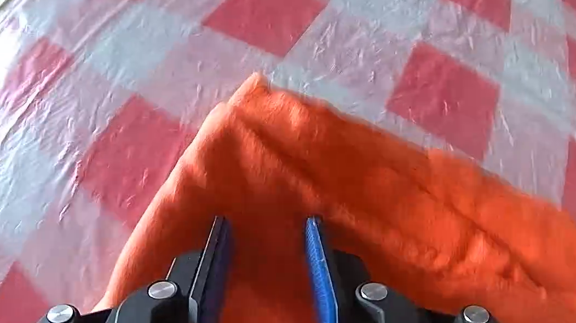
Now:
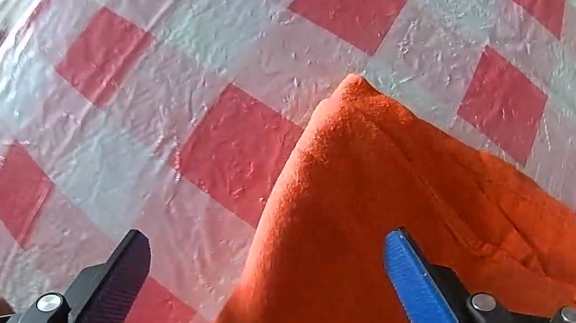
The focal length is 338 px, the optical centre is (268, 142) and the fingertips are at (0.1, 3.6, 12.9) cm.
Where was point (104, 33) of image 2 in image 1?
[37, 59]
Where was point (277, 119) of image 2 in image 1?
[176, 124]
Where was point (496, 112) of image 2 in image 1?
[436, 105]
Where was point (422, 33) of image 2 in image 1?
[341, 34]
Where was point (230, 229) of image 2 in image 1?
[118, 239]
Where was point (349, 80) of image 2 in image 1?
[249, 80]
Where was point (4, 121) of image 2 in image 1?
out of view
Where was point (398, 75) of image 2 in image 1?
[312, 74]
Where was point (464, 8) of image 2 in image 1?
[391, 9]
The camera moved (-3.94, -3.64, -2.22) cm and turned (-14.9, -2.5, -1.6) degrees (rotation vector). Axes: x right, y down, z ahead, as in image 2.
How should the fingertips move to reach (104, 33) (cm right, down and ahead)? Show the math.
Same point in image 1: (37, 59)
Lens distortion: too large to triangulate
Depth by eye ≈ 18.8 cm
Right of the camera ≈ -10.5 cm
Down from the camera ≈ -7.0 cm
Offset = (right, down, depth) − fingertips = (-10.5, -7.0, 18.8) − (0.1, 3.6, 12.9) = (-10.6, -10.6, 5.9) cm
Between the fingers? no
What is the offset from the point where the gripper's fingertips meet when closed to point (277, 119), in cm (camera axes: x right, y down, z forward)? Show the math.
Same point in image 1: (176, 124)
Lens distortion: small
With the camera's turn undone = (176, 124) rotated by (14.9, 2.5, 1.6) degrees = (189, 31)
Disparity in x = 189 − 277 = -88 px
Pixels from centre = 189 − 268 = -79 px
Depth = (focal length × move right − pixels from centre × move ahead) ÷ disparity = (338 × (-3.94) − (-79) × (-2.22)) ÷ (-88) = (-1331.72 − 175.38) ÷ (-88) = -1507.1 ÷ (-88) = 17.1 cm
Right of the camera = (x − centre x) × depth ÷ focal length = (277 − 268) × 17.1 ÷ 338 = 0.5 cm
Down from the camera = (y − centre y) × depth ÷ focal length = (119 − 142) × 17.1 ÷ 338 = -1.2 cm
Offset = (right, down, depth) − fingertips = (0.5, -1.2, 17.1) − (0.1, 3.6, 12.9) = (0.4, -4.8, 4.2) cm
Between the fingers? no
